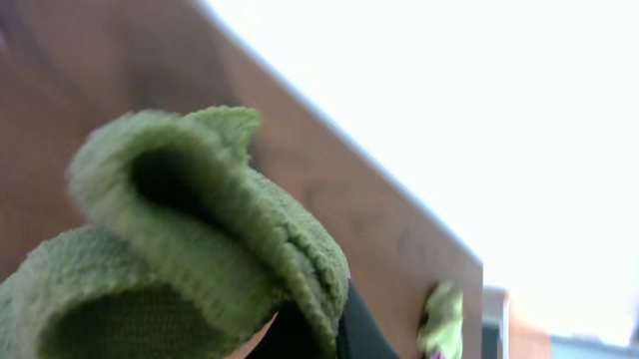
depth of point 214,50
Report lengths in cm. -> I'd estimate 29.3 centimetres.
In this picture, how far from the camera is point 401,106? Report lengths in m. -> Looks like 0.396 metres.
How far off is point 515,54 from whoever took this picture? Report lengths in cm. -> Roughly 31.6 centimetres from the viewpoint.
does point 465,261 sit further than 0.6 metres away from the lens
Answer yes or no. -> Yes
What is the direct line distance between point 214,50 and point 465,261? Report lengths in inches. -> Somewhere around 30.7 inches.
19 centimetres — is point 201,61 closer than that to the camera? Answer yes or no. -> No
